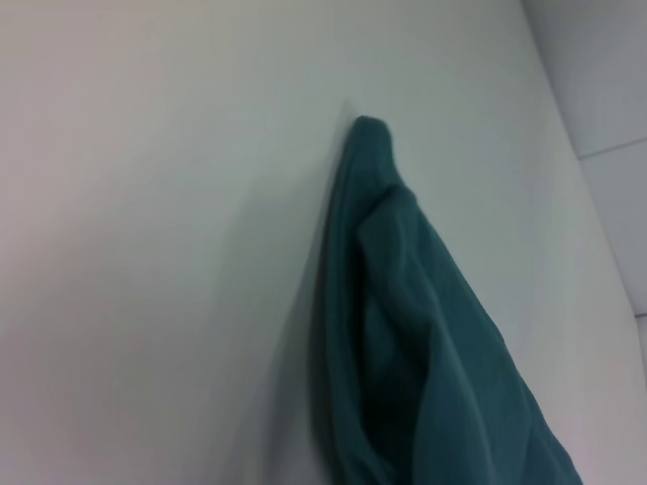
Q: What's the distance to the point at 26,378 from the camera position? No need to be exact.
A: ~13 centimeters
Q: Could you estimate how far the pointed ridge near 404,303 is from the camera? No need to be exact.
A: ~24 centimeters
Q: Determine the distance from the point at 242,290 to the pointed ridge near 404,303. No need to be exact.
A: ~7 centimeters
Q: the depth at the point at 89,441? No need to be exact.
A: ~14 centimeters
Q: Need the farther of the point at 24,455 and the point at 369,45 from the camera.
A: The point at 369,45
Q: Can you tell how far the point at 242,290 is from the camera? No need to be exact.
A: ~19 centimeters
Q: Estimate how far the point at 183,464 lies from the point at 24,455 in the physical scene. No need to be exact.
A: ~4 centimeters
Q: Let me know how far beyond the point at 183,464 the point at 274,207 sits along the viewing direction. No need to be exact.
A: ~6 centimeters
